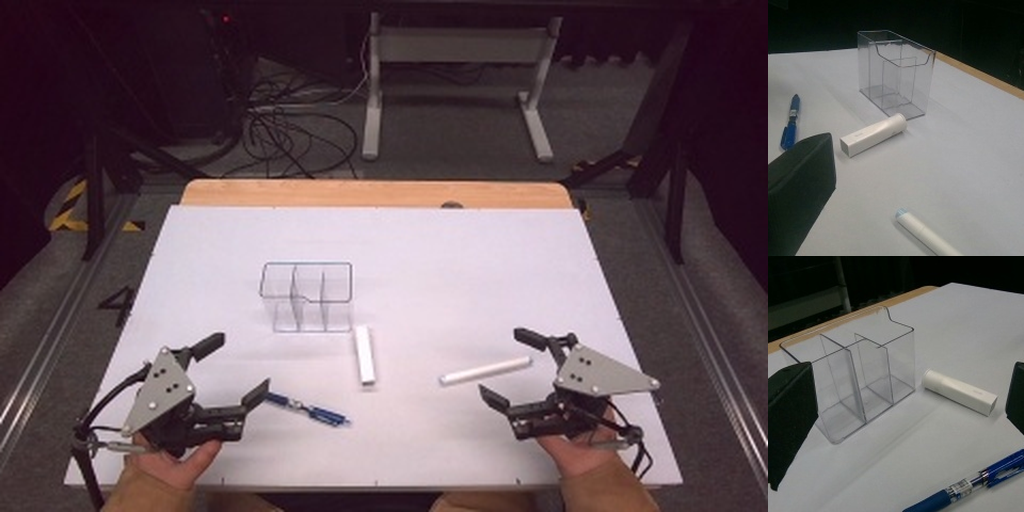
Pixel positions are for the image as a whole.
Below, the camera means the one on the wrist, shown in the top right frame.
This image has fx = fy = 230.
Q: What would you say the width of the short white stick at x=875, y=134 is? Roughly is fine. Don't use digits.
A: Twenty-five millimetres.
Q: Sanity check: how long is the short white stick at x=875, y=134 really? Roughly is fine. Don't use digits.
A: Ninety-three millimetres.
Q: I want to know how far the short white stick at x=875, y=134 is from the camera. Roughly is fine. Don't use digits.
A: Two hundred eighty-five millimetres.
Q: nearer the camera? the blue pen at x=791, y=122 or the slimmer white pen at x=926, y=234
A: The slimmer white pen.
